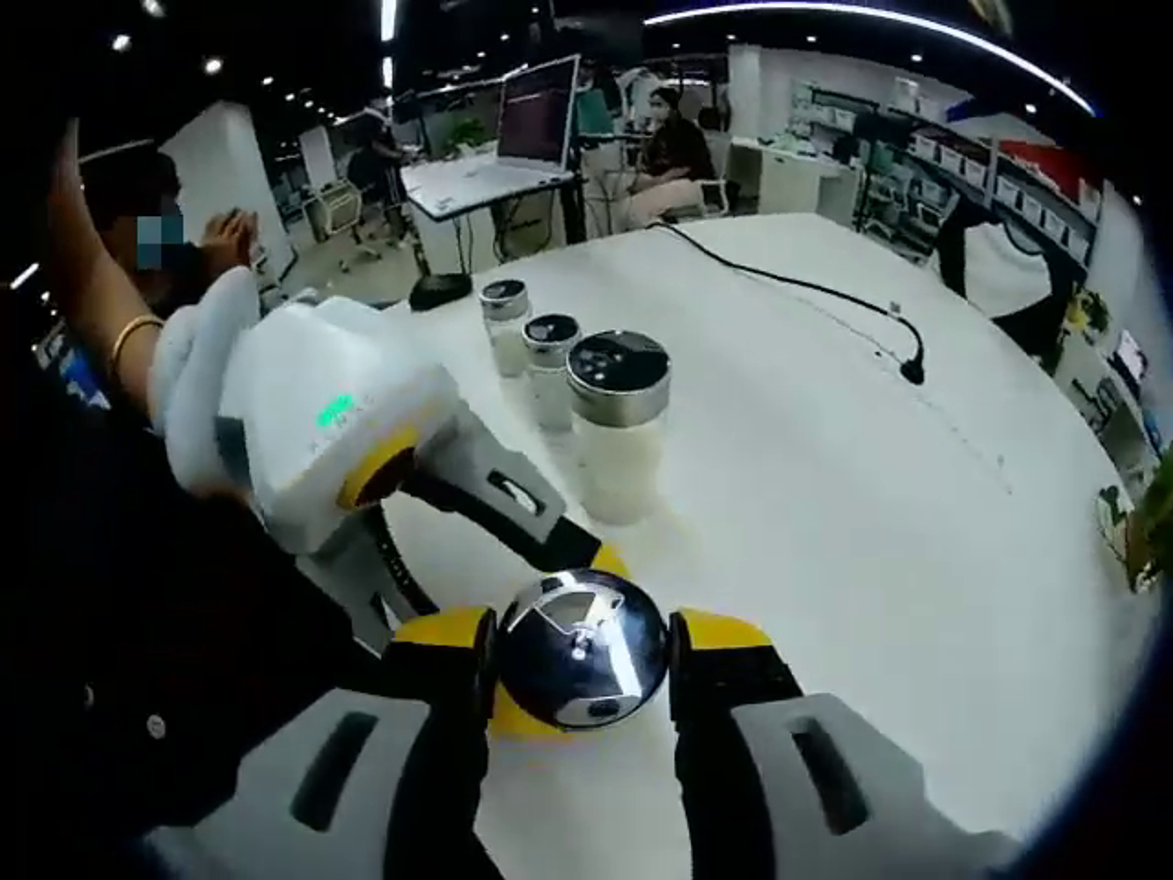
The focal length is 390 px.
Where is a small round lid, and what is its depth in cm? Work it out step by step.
Location: (616, 371)
Edges: (569, 378), (669, 378)
Apparent span = 669 - 569 = 100 px
Physical span ≈ 4.9 cm
Distance = focal length × physical span / apparent span = 390 × 4.9 / 100 = 19.1 cm
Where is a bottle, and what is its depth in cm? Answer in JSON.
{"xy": [552, 334], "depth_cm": 27.4}
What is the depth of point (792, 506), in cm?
26.2
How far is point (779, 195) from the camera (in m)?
2.52
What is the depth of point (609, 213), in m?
1.83
